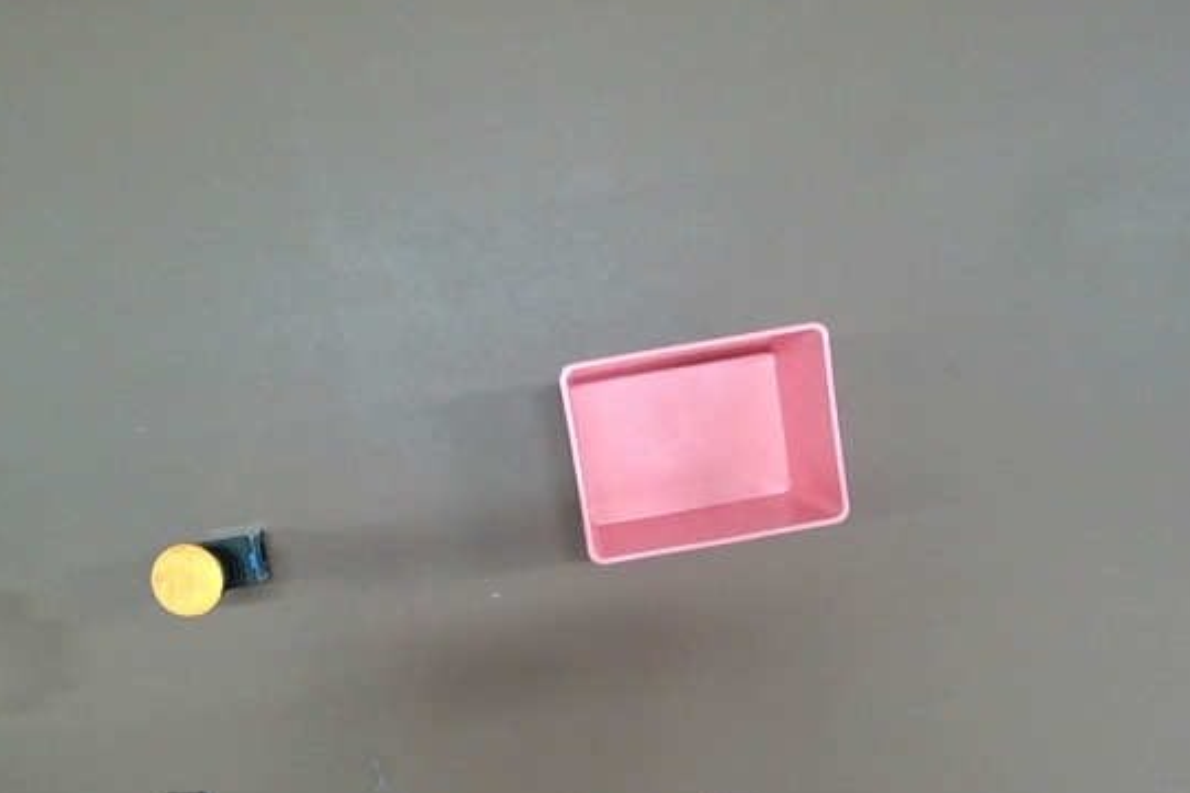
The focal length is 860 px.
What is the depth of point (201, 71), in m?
0.485
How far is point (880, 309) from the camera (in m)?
0.513
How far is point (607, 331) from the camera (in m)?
0.511
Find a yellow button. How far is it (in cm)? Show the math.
Position in the image: (190, 576)
Edge pixels: (188, 545), (188, 615)
Size in the image = 615 - 545 = 70 px
Physical size ~ 3.7 cm
Distance from the camera = focal length * physical size / size in the image = 860 * 3.7 / 70 = 45.5 cm
